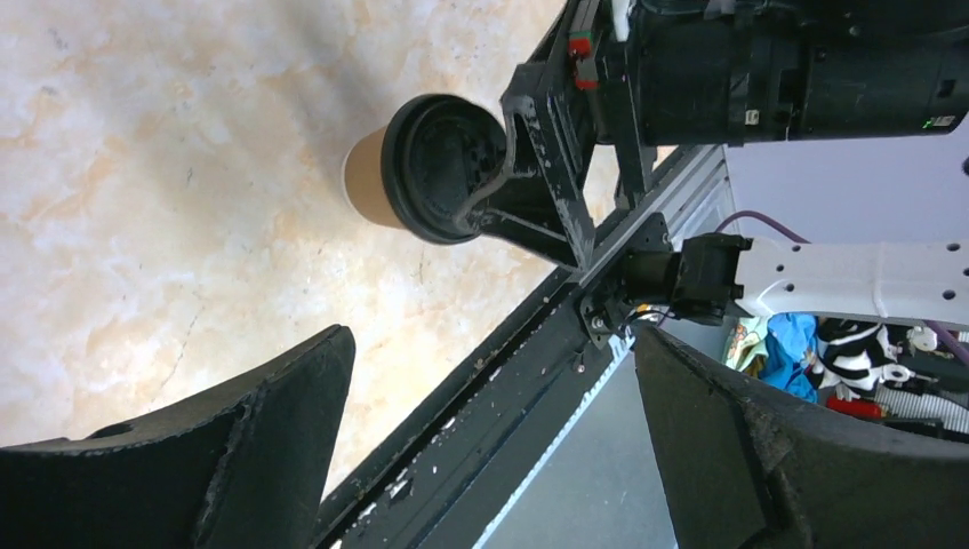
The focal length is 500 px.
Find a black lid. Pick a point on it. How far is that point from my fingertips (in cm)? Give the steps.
Where the fingertips would meet: at (492, 339), depth ≈ 14.9 cm
Black lid: at (442, 154), depth ≈ 28.6 cm
Forward = object depth - fingertip depth = 28.6 - 14.9 = 13.7 cm
Right of the fingertips ≈ -2.9 cm
Down from the fingertips ≈ -8.9 cm
Straight-line distance = sqrt(forward^2 + right^2 + down^2) = sqrt(13.7^2 + (-2.9)^2 + (-8.9)^2) = 16.6 cm
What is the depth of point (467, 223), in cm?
25.9
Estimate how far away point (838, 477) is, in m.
0.062
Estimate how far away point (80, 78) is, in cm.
24.9
